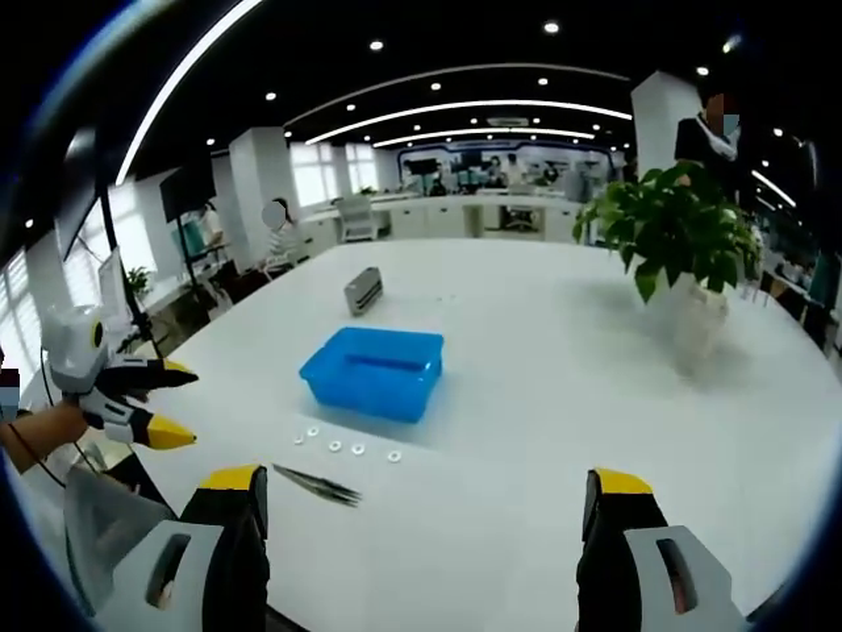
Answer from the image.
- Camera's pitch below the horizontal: 28°
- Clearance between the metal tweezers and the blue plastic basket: 9.7 centimetres
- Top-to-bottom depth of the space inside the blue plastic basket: 5.1 centimetres
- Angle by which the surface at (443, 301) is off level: 0°
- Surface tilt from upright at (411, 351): 10°
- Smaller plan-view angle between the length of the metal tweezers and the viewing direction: 71°
